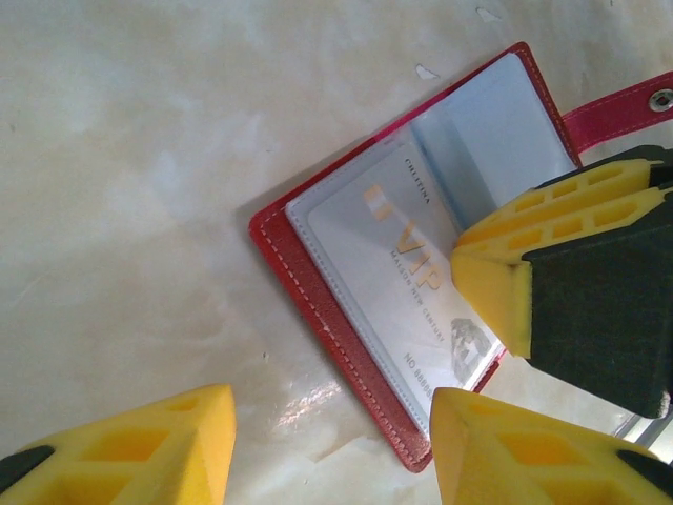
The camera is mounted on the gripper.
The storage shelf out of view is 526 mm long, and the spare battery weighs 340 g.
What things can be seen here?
Red card holder, VIP card, yellow and black gripper parts, pale marbled surface
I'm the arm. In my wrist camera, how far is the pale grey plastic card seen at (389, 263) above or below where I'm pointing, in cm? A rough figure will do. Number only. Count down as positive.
-1
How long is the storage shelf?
The storage shelf is 526 mm long.
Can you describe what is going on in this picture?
An open red card holder with clear plastic sleeves lies on a pale, marbled surface, with a card marked VIP in one sleeve. A yellow and black gripper-like part reaches over it from the right. Two yellow finger tips also show at the bottom edge.
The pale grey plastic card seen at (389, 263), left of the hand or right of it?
right
